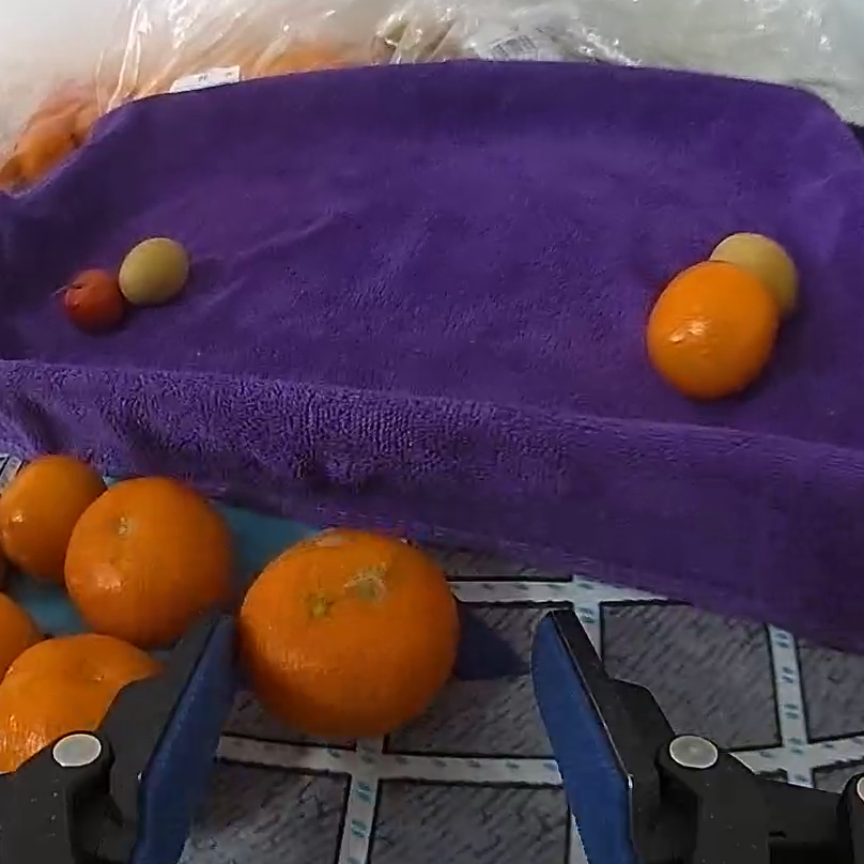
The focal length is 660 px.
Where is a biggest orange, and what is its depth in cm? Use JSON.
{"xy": [350, 632], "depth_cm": 10.8}
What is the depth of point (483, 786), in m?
0.11
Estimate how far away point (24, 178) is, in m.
0.35
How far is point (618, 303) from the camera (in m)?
0.18
